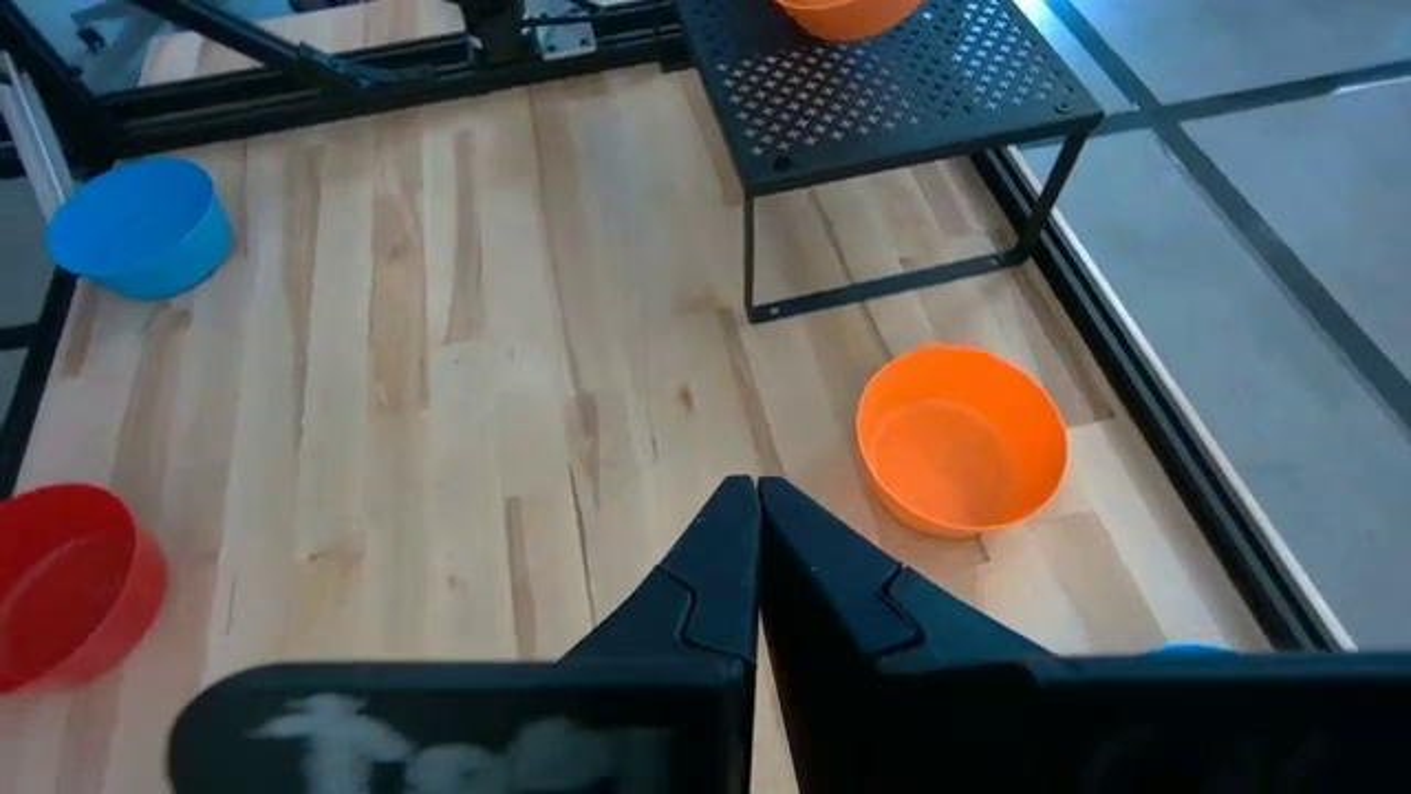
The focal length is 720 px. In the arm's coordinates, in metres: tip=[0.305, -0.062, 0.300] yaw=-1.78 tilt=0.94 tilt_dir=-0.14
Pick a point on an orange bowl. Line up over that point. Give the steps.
Orange bowl: pixel (962, 437)
Spot straight below the gripper: (775, 757)
Error right in the image ≈ 0.128 m
Error up in the image ≈ 0.182 m
Image right, in the arm's axes = (cos(yaw), sin(yaw)) = (cos(-1.78), sin(-1.78)) = (-0.208, -0.978)
Image up, in the arm's axes = (-sin(yaw), cos(yaw)) = (0.978, -0.208)
Move = error right · image right + error up · image up = 0.128 · (-0.208, -0.978) + 0.182 · (0.978, -0.208) = (0.151, -0.163) m
New position = tip + move = (0.305, -0.062) + (0.151, -0.163) = (0.456, -0.225) m
Length of the move = √(0.151² + (-0.163)²) = 0.222 m
Lined up before moving (within 0.02 m)? 0.222 ≥ 0.02, so no
